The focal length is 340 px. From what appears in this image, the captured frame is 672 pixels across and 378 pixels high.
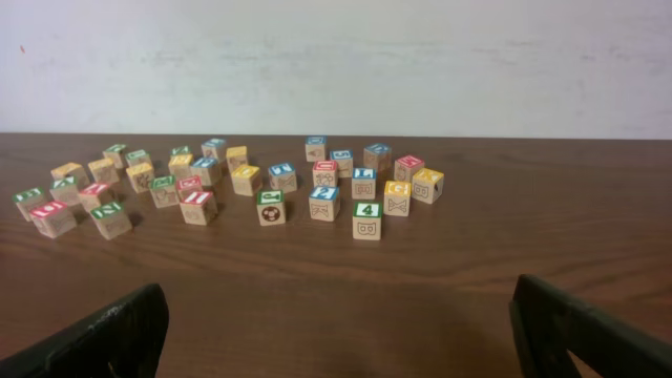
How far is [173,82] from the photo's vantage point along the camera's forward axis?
625 mm

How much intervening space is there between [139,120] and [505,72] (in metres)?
0.677

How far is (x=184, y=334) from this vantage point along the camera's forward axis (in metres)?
0.284

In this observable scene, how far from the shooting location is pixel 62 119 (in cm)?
70.1

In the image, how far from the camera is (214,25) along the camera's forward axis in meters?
0.563

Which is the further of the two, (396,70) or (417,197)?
(396,70)

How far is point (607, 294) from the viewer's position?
29.8 cm

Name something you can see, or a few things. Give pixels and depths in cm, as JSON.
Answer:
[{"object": "plain pale wall", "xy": [336, 63], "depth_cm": 56.7}]

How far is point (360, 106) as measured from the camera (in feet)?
1.963

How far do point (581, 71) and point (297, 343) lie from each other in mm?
571

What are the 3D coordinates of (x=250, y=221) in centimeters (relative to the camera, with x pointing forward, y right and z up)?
(41.6, -10.0, -4.1)

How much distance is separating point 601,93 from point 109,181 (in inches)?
30.44

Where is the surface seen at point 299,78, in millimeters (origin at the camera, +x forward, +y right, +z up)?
(588, -57, 189)

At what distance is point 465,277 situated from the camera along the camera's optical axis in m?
0.322

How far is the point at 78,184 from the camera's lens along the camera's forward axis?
1.530ft

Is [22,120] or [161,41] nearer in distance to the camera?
[161,41]

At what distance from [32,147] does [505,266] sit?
837 mm

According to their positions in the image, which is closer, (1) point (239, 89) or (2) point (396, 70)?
(2) point (396, 70)
